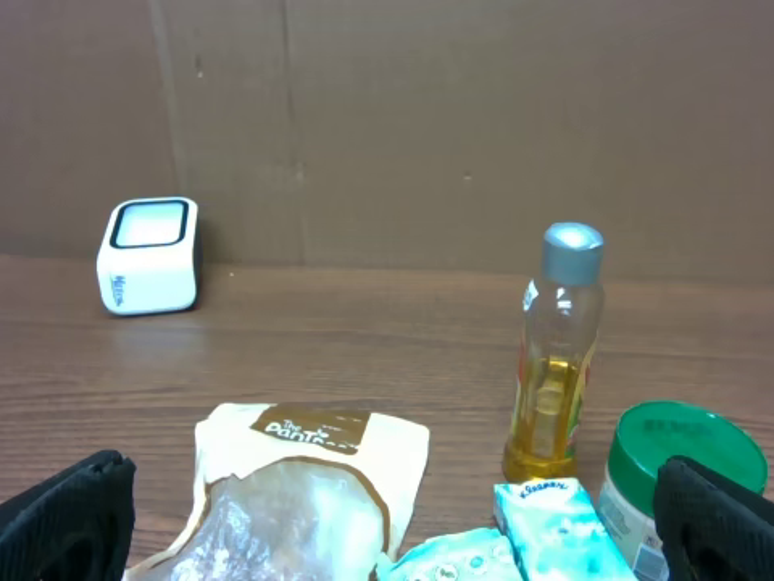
Relative to the gripper, the bottle at (x=561, y=363) is on the right.
The lateral correction needed for the bag at (x=310, y=483) is to the left.
Only counting the approach direction, the bag at (x=310, y=483) is forward of the fingertip plane by 6 inches.
The up/down offset of the bag at (x=310, y=483) from the tool axis, in the gripper's own frame, is 6 inches down.
